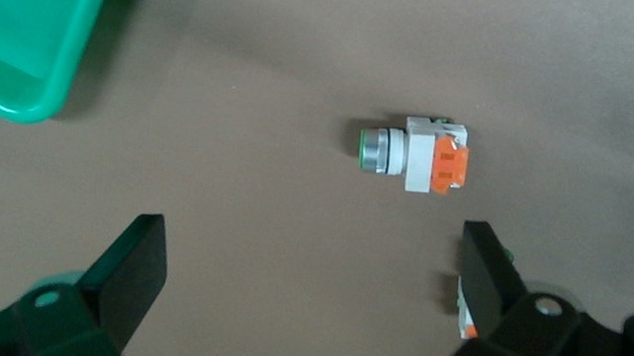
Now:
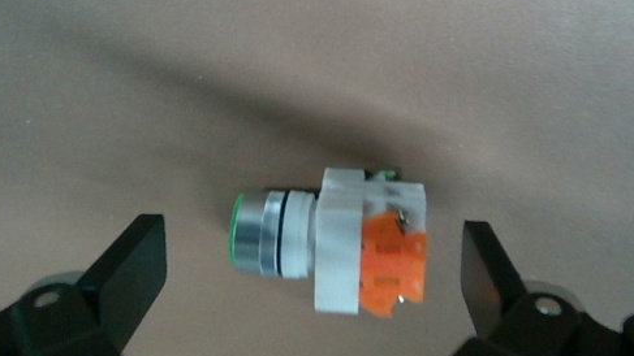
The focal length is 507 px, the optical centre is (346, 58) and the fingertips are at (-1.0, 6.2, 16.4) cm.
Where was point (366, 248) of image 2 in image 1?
[435, 156]
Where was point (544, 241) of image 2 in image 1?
[529, 160]
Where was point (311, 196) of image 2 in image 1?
[402, 131]
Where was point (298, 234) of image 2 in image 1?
[398, 151]
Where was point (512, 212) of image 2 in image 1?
[511, 144]
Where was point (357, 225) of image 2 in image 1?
[431, 143]
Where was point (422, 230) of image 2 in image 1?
[465, 147]
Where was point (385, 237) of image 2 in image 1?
[446, 150]
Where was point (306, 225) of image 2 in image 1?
[402, 146]
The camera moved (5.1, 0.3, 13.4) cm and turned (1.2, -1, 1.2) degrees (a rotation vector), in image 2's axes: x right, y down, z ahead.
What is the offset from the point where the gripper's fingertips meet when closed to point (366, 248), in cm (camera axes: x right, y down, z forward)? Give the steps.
Same point in image 1: (435, 156)
Lens distortion: small
Without the rotation = (435, 156) rotated by (-1.2, 1, -1.2) degrees = (447, 165)
Parallax in y = 165 − 248 = -83 px
Pixels from centre = 165 − 58 = 107 px
Depth = (focal length × move down − pixels from centre × move ahead) ÷ parallax = (507 × 0.3 − 107 × 13.4) ÷ (-83) = (152.1 − 1433.8) ÷ (-83) = -1281.7 ÷ (-83) = 15.4 cm
Right of the camera = (x − centre x) × depth ÷ focal length = (366 − 346) × 15.4 ÷ 507 = 0.6 cm
Down from the camera = (y − centre y) × depth ÷ focal length = (248 − 58) × 15.4 ÷ 507 = 5.8 cm
Offset = (right, down, depth) − fingertips = (0.6, 5.8, 15.4) − (-1.0, 6.2, 16.4) = (1.6, -0.4, -1.0) cm
Between the fingers? yes
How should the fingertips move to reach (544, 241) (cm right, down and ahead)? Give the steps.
Same point in image 1: (529, 160)
Lens distortion: small
Without the rotation = (529, 160) rotated by (-1.2, 1, -1.2) degrees = (542, 168)
Parallax in y = 168 − 241 = -73 px
Pixels from centre = 168 − 58 = 110 px
Depth = (focal length × move down − pixels from centre × move ahead) ÷ parallax = (507 × 0.3 − 110 × 13.4) ÷ (-73) = (152.1 − 1474) ÷ (-73) = -1321.9 ÷ (-73) = 18.1 cm
Right of the camera = (x − centre x) × depth ÷ focal length = (544 − 346) × 18.1 ÷ 507 = 7.1 cm
Down from the camera = (y − centre y) × depth ÷ focal length = (241 − 58) × 18.1 ÷ 507 = 6.5 cm
Offset = (right, down, depth) − fingertips = (7.1, 6.5, 18.1) − (-1.0, 6.2, 16.4) = (8.1, 0.3, 1.7) cm
Between the fingers? no
